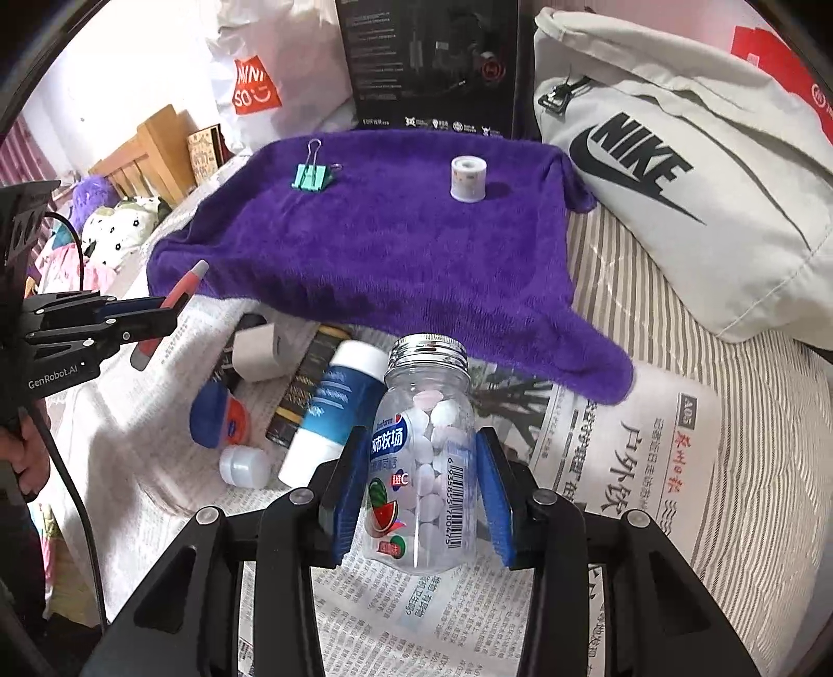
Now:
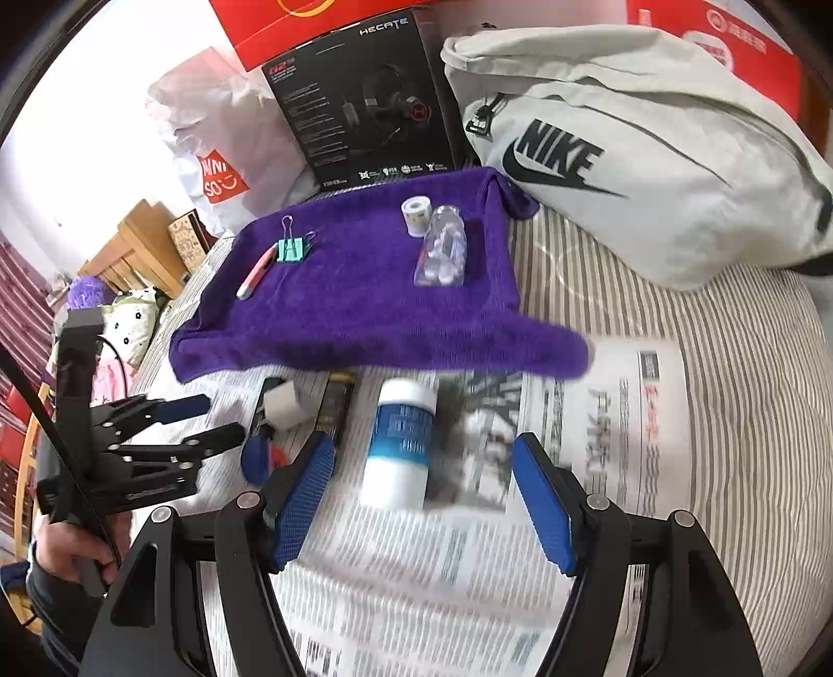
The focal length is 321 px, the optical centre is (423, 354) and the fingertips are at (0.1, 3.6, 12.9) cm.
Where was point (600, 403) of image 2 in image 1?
[630, 441]
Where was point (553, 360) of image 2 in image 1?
[593, 376]
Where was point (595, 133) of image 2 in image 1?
[686, 147]
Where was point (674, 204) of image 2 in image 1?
[752, 250]
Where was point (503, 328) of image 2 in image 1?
[551, 323]
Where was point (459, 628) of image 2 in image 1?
[420, 669]
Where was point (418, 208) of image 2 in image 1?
[470, 168]
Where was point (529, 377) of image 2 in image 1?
[560, 390]
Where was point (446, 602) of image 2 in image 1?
[411, 638]
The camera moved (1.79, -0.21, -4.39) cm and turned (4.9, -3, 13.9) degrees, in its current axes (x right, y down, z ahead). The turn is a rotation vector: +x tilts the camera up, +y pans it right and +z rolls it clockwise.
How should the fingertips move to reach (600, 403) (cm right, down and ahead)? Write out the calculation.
In image 1: (630, 441)
Lens distortion: too large to triangulate
Depth ≈ 17.6 cm
Right of the camera ≈ 11.0 cm
Down from the camera ≈ 3.1 cm
From the fingertips = (right, down, depth) - fingertips = (11.0, 3.1, 17.6) - (0.1, 3.6, 12.9) = (10.9, -0.5, 4.7) cm
Between the fingers? no
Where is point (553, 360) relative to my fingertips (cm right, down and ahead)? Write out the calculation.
In image 1: (593, 376)
Lens distortion: too large to triangulate
Depth ≈ 18.7 cm
Right of the camera ≈ 8.0 cm
Down from the camera ≈ 0.4 cm
From the fingertips = (right, down, depth) - fingertips = (8.0, 0.4, 18.7) - (0.1, 3.6, 12.9) = (7.9, -3.2, 5.8) cm
Between the fingers? no
